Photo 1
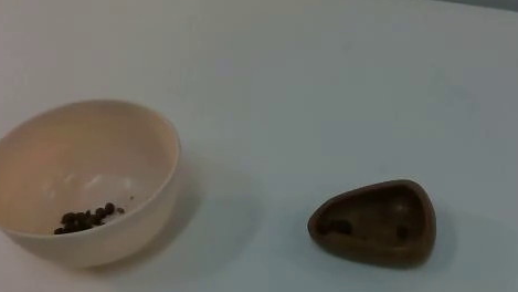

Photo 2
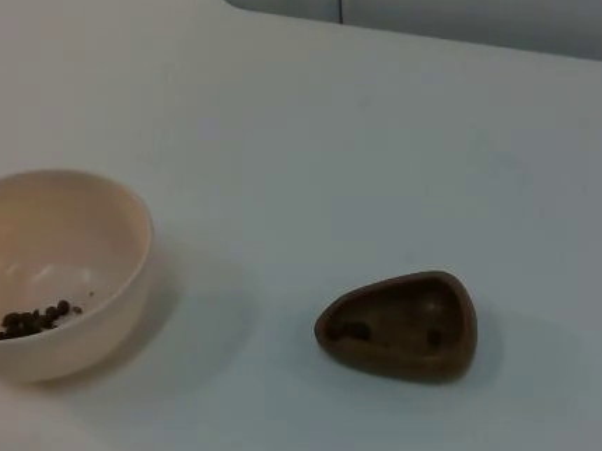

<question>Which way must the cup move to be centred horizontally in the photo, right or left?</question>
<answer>Left.</answer>
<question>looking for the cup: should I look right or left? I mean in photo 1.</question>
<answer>Right.</answer>
